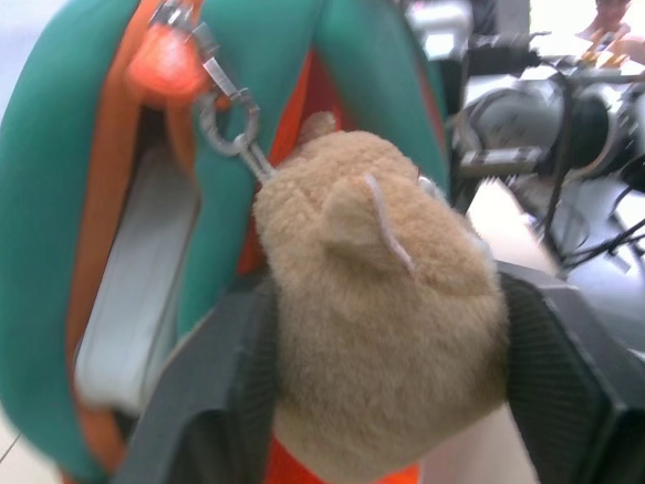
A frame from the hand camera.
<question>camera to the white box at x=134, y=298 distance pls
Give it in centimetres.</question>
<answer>10</answer>
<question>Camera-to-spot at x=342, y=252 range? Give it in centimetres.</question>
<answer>8</answer>
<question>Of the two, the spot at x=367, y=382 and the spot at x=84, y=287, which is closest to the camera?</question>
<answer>spot at x=367, y=382</answer>
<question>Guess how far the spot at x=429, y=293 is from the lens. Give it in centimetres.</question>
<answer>8</answer>
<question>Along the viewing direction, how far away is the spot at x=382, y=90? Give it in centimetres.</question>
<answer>10</answer>
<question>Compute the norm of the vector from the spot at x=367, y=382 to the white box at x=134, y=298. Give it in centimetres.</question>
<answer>5</answer>
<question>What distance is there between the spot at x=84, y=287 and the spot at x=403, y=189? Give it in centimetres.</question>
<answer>7</answer>
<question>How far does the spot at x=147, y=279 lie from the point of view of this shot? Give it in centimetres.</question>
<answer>10</answer>
